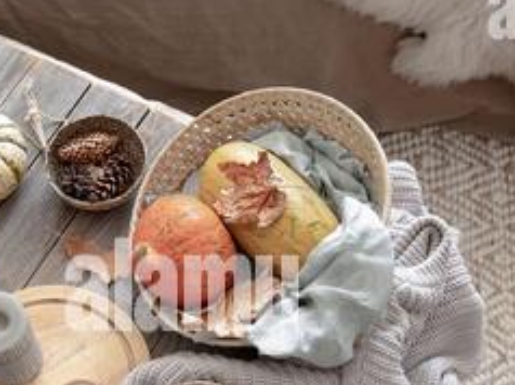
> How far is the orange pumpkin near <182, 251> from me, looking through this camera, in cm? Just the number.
144
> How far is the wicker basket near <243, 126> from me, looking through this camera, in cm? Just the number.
156
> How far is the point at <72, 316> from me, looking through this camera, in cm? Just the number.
151
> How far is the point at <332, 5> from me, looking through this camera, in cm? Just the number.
188
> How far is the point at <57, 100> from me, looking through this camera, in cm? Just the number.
163
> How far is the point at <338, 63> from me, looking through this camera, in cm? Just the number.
197
